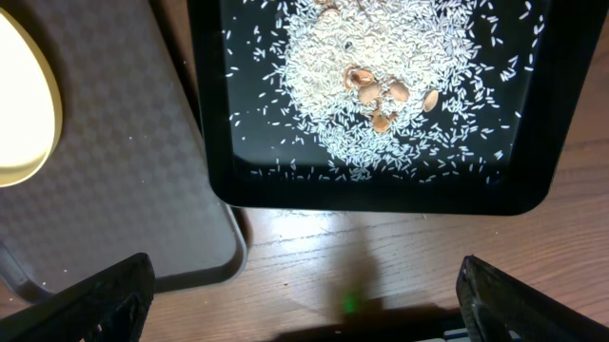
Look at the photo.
* **up-down alignment to the black tray located at 542,95, tool frame:** up: 1 inch
* **remaining stroke from the gripper tips to the black tray located at 542,95:** 7 inches
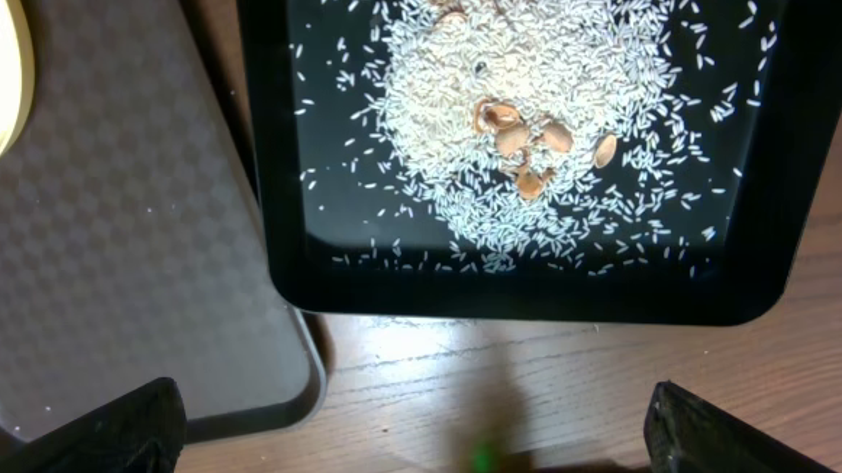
* **up-down alignment to the black tray located at 771,141, tool frame:** up: 1 inch
* **remaining stroke from the gripper tips to the black tray located at 771,141:** 7 inches
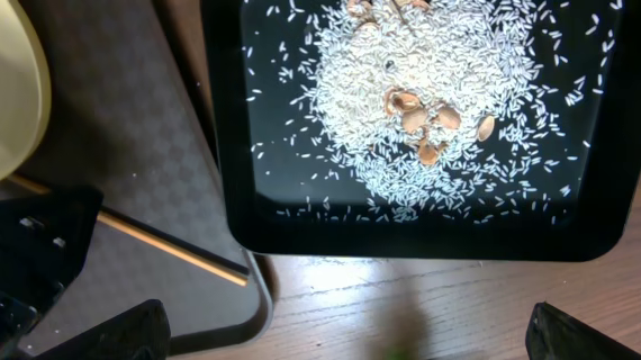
* **up-down alignment to the pale yellow plate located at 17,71, tool frame:** up: 2 inches
* **remaining stroke from the gripper tips to the pale yellow plate:** 8 inches
